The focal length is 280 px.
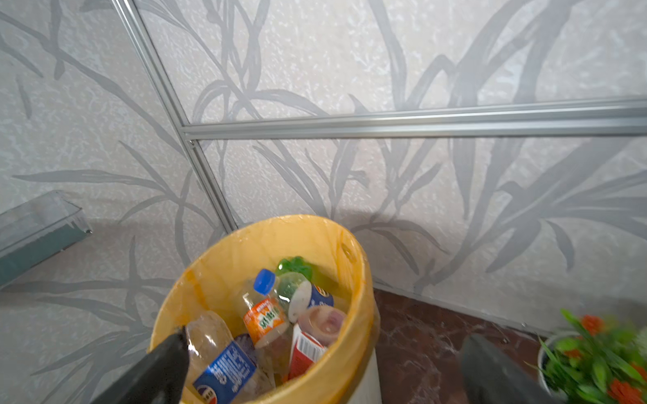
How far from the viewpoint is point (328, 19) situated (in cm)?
42.2

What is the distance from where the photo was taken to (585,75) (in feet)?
1.029

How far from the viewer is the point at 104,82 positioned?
603mm

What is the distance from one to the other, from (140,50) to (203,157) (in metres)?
0.281

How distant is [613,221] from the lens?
1.250 ft

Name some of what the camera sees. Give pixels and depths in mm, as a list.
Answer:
- white flower pot [618, 365]: 301 mm

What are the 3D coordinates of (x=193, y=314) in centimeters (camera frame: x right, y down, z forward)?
(-18.1, 14.6, 38.9)

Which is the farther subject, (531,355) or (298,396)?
(531,355)

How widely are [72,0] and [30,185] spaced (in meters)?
0.358

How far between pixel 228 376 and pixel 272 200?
482mm

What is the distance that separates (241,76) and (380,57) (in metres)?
0.308

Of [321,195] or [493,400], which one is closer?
[493,400]

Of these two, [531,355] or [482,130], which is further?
[531,355]

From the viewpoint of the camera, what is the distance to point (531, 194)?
41.5 cm

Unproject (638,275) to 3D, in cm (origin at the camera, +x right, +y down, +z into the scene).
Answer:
(44.8, 9.7, 40.2)

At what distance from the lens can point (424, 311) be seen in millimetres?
592

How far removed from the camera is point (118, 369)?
2.309 ft

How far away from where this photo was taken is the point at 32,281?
553mm
